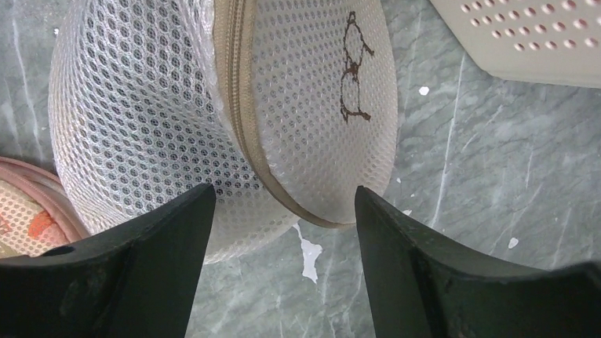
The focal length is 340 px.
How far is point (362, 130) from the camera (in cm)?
17.6
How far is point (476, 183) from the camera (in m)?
0.270
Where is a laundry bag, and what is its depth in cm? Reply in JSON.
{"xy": [224, 77], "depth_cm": 9.9}
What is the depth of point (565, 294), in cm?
3.8
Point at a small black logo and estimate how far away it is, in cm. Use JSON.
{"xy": [355, 45], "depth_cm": 16.9}
